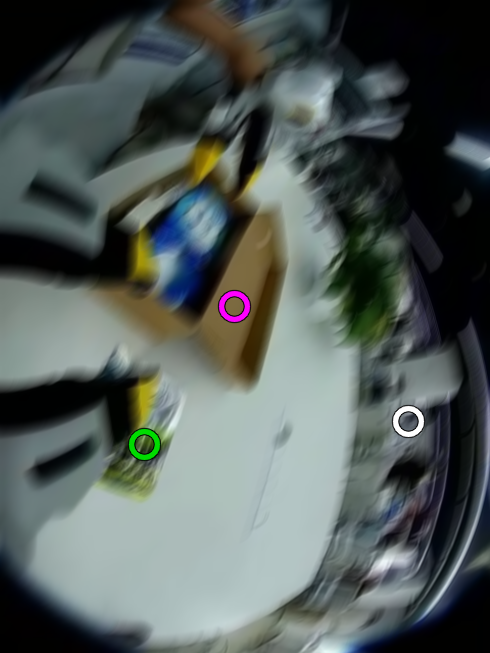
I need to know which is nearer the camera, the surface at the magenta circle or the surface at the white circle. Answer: The surface at the magenta circle
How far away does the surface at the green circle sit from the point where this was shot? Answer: Approximately 21.7 centimeters
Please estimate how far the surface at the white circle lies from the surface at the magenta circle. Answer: Approximately 554.4 centimeters
